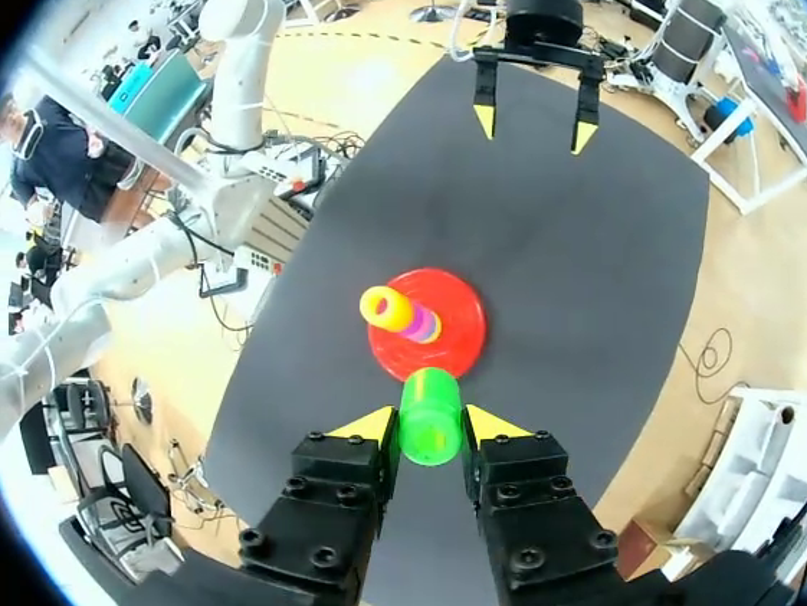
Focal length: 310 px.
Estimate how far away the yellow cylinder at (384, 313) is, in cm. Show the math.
True size ≈ 2.9 cm
Edge pixels: (380, 328), (393, 289)
Size in the image = sqrt((393 - 380)^2 + (328 - 289)^2) = 41 px
Depth = focal length * true size / size in the image = 310 * 2.9 / 41 = 21.9 cm
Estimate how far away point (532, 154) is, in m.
0.472
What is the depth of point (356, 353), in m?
0.462
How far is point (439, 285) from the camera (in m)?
0.437
